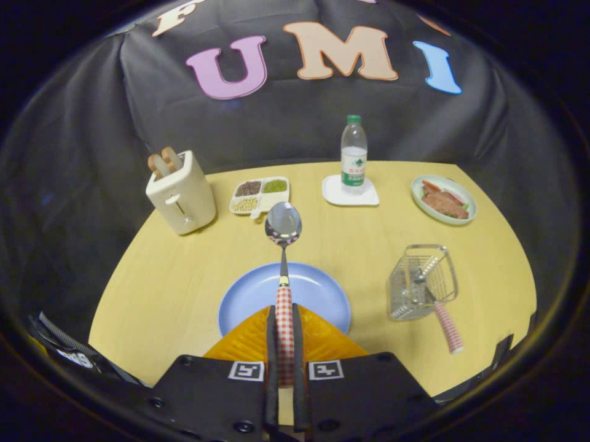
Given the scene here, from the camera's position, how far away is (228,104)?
571 millimetres

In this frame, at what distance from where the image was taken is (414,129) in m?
0.580

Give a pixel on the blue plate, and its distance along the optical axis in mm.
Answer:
(319, 294), 308 mm

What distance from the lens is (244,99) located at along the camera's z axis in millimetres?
560

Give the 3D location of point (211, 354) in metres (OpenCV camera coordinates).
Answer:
(-0.040, 0.074, 0.071)

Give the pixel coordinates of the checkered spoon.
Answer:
(284, 270)

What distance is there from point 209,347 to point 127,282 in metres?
0.300

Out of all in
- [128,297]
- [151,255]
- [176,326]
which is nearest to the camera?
[176,326]

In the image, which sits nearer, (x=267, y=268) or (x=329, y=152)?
(x=267, y=268)

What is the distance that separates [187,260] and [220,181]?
1.180ft

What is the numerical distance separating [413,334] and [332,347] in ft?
0.883

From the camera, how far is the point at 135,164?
2.192 ft

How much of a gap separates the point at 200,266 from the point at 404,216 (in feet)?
1.589

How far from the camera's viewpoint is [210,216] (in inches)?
18.62

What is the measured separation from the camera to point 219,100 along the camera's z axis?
556mm

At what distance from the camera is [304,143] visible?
0.690 m

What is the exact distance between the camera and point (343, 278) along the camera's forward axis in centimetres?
33.8

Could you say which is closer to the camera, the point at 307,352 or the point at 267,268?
the point at 307,352

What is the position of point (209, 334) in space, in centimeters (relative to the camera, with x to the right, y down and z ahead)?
(-14.3, 22.2, 26.8)
